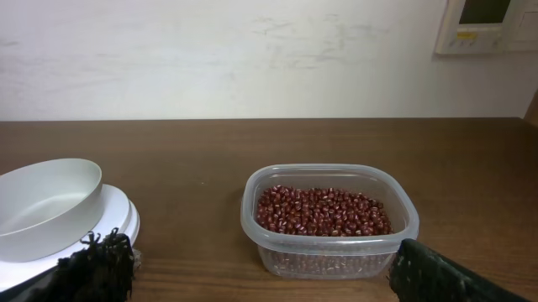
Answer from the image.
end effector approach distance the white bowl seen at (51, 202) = 19 cm
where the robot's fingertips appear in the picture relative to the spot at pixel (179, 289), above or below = above
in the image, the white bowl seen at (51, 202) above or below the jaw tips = above
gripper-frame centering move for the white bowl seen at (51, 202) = 25 cm to the left and 12 cm down
